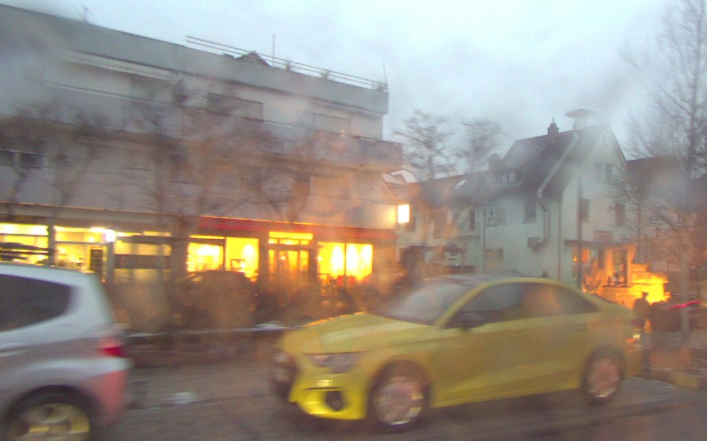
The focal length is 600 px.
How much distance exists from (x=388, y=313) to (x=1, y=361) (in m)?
3.27

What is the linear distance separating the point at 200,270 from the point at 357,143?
19.0 metres

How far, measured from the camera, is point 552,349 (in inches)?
248

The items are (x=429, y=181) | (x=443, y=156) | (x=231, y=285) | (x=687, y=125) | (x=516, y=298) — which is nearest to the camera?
(x=516, y=298)

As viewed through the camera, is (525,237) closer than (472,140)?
No

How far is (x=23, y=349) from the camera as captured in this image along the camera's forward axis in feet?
15.0

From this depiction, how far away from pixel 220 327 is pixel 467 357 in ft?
14.5

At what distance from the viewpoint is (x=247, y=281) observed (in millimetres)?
11418

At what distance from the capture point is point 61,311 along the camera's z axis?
4.75m

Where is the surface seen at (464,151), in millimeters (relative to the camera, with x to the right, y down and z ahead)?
(2168, -1294, 11649)

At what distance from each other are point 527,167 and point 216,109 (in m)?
33.3

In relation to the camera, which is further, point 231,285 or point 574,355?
point 231,285

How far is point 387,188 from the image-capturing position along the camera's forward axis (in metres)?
52.9

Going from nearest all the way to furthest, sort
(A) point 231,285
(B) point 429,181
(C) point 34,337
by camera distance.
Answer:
(C) point 34,337, (A) point 231,285, (B) point 429,181

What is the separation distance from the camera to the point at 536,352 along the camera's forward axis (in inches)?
245

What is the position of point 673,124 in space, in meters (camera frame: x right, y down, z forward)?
(5.21, -1.52, 9.48)

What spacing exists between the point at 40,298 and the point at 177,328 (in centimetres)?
420

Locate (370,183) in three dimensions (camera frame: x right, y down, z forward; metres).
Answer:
(0.92, -1.79, 30.36)

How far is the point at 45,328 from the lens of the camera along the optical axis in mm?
4667

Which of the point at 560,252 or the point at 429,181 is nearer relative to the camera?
the point at 429,181

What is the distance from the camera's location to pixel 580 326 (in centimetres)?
646

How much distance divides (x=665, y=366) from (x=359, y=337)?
4.90m

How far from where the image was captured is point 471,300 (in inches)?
244
